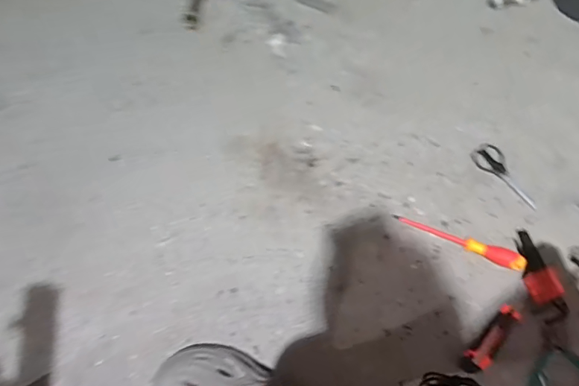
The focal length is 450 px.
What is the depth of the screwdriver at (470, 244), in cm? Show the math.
Edge pixels: (393, 216), (526, 260)
True size parallel to the image plane ≈ 26.8 cm
Size in pixels = √((526 − 393)² + (260 − 216)²) = 140 px
Depth = focal length × true size / size in pixels = 450 × 26.8 / 140 = 86.1 cm
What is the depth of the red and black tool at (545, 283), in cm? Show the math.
Edge pixels: (516, 231), (561, 320)
True size parallel to the image plane ≈ 18.5 cm
Size in pixels = √((561 − 516)² + (320 − 231)²) = 100 px
Depth = focal length × true size / size in pixels = 450 × 18.5 / 100 = 83.2 cm
